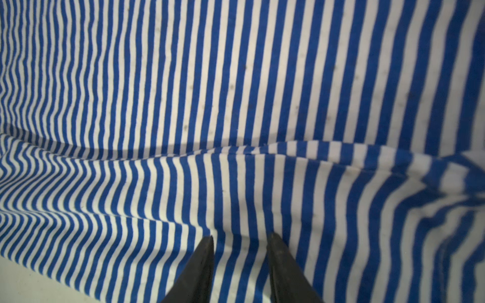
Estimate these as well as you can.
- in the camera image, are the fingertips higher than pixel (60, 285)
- Yes.
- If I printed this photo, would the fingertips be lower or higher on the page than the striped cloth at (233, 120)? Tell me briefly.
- The fingertips are lower in the photo.
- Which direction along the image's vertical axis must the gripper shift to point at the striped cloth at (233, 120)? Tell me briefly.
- Nudge it up.
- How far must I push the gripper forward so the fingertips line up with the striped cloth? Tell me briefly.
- The striped cloth: 0.031 metres.
